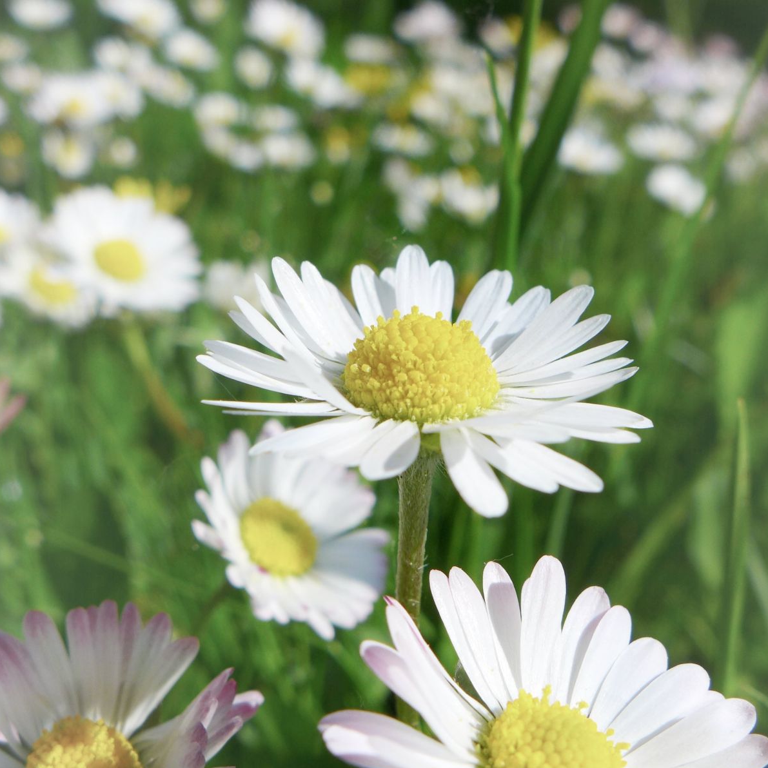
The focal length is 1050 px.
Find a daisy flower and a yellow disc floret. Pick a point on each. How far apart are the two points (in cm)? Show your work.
Daisy flower: at (431, 374), depth: about 5.7 cm
Yellow disc floret: at (555, 767), depth: about 4.9 cm
Difference in the image plane: about 1.9 cm
Depth difference = 5.7 - 4.9 = 0.8 cm
Straight-line distance = sqrt(difference in the image plane^2 + depth difference^2) = sqrt(1.9^2 + 0.8^2) = 2.1 cm
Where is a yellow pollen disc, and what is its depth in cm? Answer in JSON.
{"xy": [420, 371], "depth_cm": 5.7}
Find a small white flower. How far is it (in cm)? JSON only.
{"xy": [294, 535], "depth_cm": 7.8}
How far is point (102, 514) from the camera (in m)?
0.100
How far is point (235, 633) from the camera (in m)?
0.083
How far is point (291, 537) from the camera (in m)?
0.077
